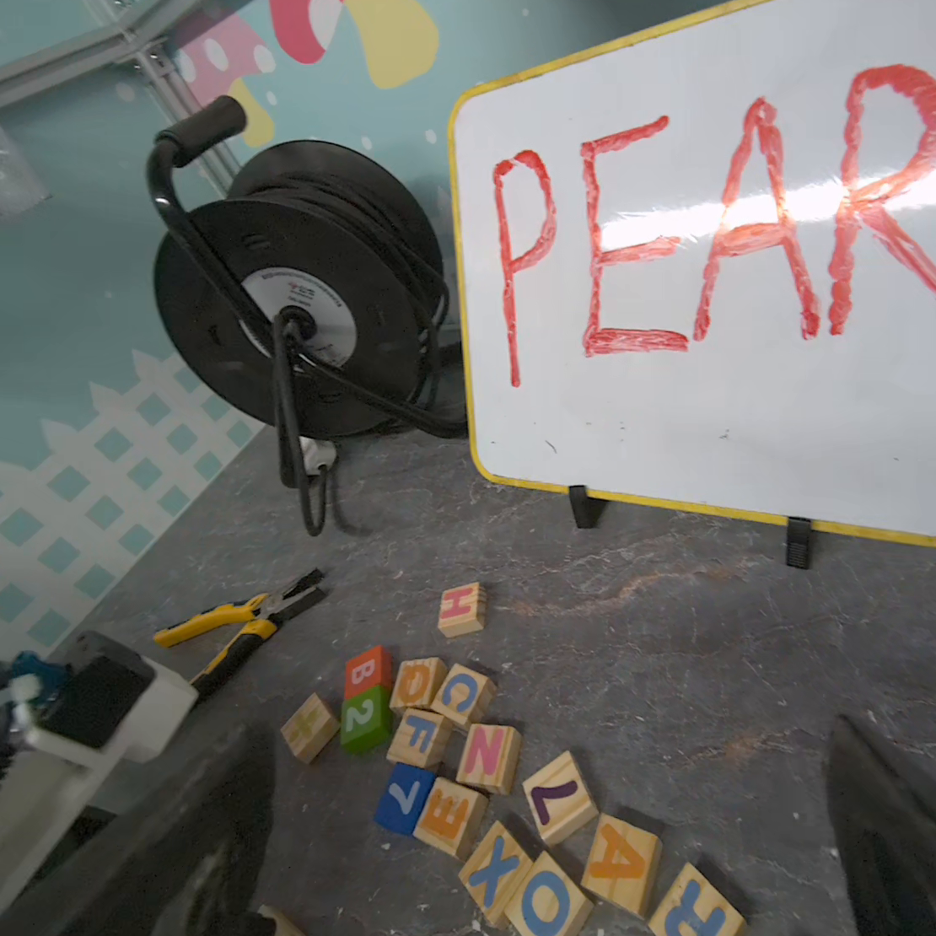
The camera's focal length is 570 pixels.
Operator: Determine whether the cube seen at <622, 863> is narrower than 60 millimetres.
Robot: yes
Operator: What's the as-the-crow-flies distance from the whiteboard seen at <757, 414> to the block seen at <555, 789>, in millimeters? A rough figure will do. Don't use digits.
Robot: two hundred thirty-one millimetres
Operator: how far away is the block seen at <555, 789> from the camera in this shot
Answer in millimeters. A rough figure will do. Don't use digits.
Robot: three hundred one millimetres
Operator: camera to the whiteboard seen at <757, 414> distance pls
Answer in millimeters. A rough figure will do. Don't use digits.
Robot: three hundred forty-nine millimetres
